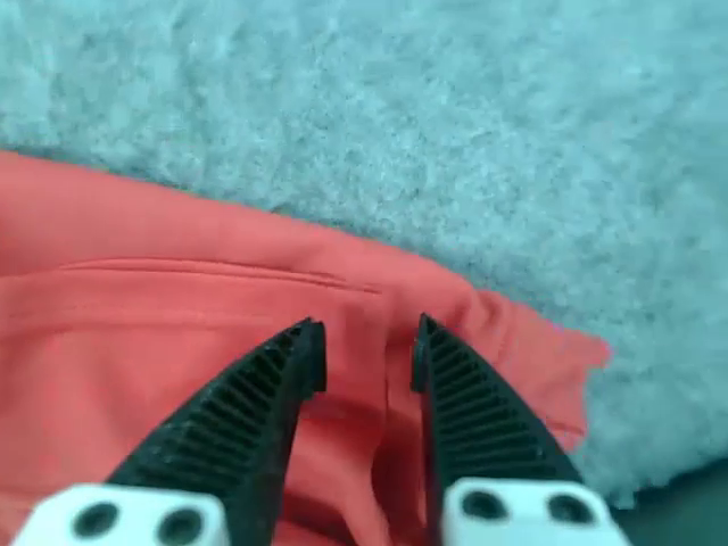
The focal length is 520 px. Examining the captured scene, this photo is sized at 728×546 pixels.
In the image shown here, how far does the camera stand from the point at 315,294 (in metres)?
0.142

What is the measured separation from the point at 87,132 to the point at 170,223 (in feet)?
0.109

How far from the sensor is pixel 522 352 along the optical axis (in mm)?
144

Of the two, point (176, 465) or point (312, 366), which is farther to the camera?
point (312, 366)

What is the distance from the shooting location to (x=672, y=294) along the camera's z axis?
0.157 metres

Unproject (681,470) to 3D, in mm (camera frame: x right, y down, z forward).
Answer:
(117, 73, 186)

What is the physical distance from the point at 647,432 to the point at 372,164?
134mm

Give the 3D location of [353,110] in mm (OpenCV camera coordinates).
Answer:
(-1, -40, 135)

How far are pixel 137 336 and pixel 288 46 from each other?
0.290 ft

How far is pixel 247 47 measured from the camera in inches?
5.09

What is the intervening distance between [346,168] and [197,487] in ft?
0.290

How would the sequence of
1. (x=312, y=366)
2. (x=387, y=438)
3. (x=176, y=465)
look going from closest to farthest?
(x=176, y=465) → (x=312, y=366) → (x=387, y=438)

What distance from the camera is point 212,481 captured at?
0.272 ft

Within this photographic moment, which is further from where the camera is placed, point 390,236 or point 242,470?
point 390,236

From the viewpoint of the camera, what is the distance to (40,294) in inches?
5.53

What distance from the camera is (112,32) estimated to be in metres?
0.129

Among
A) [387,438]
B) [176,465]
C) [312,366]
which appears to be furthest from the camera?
[387,438]

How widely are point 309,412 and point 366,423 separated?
1.6cm

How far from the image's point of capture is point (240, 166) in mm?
141

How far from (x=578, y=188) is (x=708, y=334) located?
68 mm

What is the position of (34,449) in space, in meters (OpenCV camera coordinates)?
(-0.093, 0.053, 0.149)

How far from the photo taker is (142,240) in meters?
0.138

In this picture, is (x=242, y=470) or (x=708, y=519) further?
(x=708, y=519)
